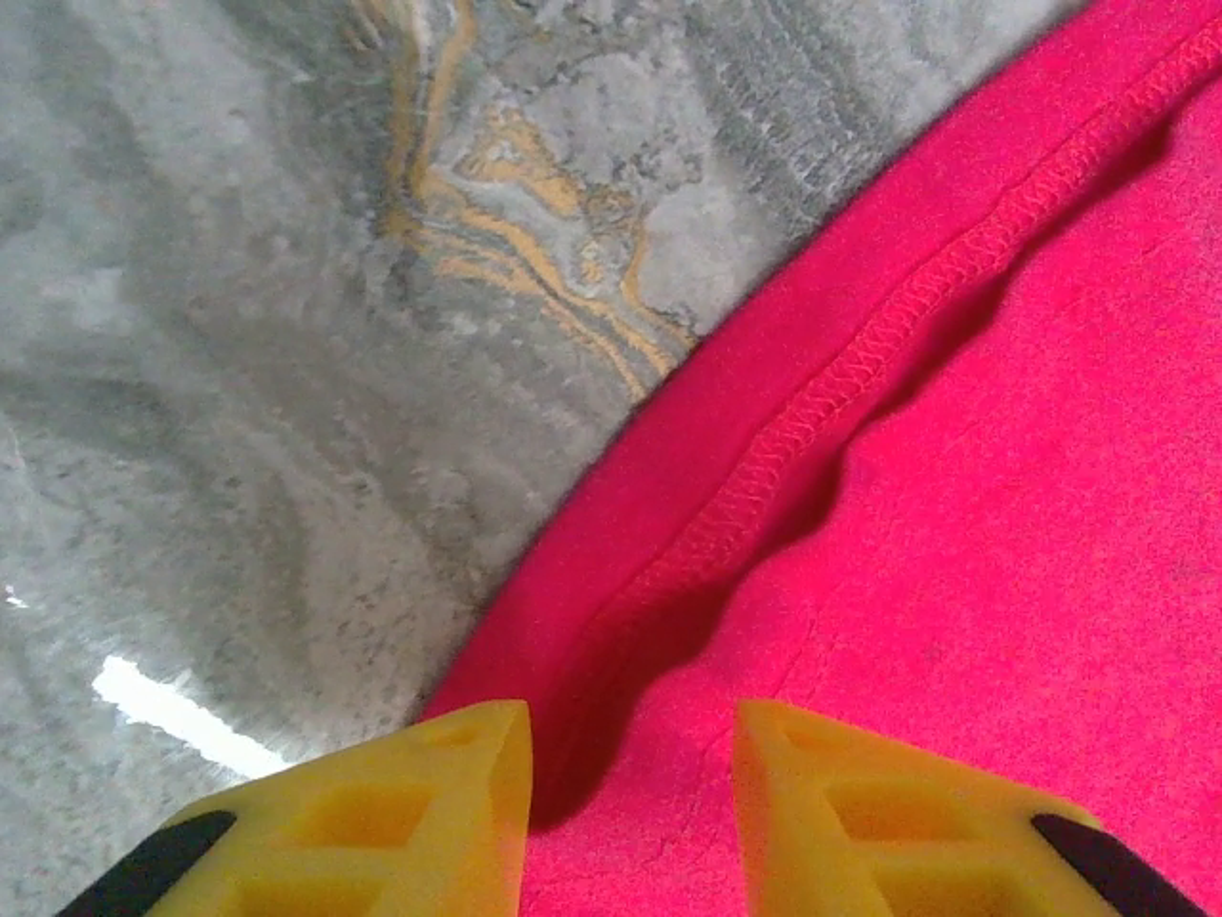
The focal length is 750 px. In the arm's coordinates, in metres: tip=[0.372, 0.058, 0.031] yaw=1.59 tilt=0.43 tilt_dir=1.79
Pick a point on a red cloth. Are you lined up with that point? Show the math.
Red cloth: pixel (913, 507)
Where the gripper would land: (603, 699)
Gap right in the image: about 0.051 m
Gap up in the image: about 0.018 m
Image right, in the arm's axes = (cos(yaw), sin(yaw)) = (cos(1.59), sin(1.59)) = (-0.019, 1.000)
Image up, in the arm's axes = (-sin(yaw), cos(yaw)) = (-1.000, -0.019)
Move = gap right * image right + gap up * image up = 0.051 * (-0.019, 1.000) + 0.018 * (-1.000, -0.019) = (-0.019, 0.051) m
Target = tip + move = (0.372, 0.058) + (-0.019, 0.051) = (0.353, 0.109) m
Distance to move = sqrt((-0.019)^2 + 0.051^2) = 0.054 m
Lined up (within 0.02 m)? 0.054 >= 0.02, so no
